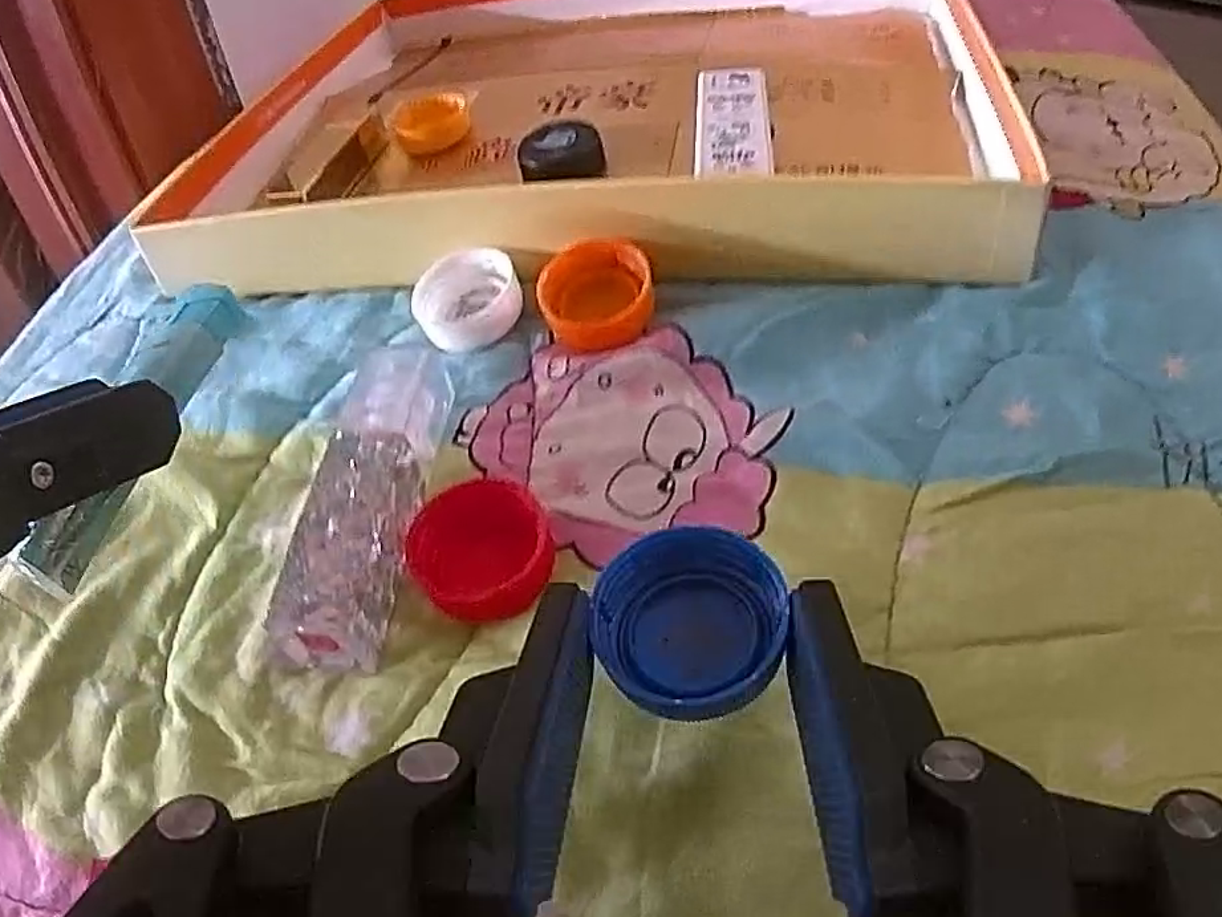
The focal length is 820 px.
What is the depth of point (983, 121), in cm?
26.4
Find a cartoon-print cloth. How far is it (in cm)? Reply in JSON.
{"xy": [1125, 500], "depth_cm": 16.2}
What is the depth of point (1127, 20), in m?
0.371
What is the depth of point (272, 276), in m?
0.247
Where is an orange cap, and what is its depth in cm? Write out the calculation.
Location: (595, 297)
Edge pixels: (537, 302), (652, 289)
Apparent size = √((652 − 537)² + (302 − 289)²) = 116 px
Actual size ≈ 3.1 cm
Distance from the camera = focal length × actual size / apparent size = 820 × 3.1 / 116 = 21.9 cm
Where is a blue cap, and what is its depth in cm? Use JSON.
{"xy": [690, 615], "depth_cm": 12.4}
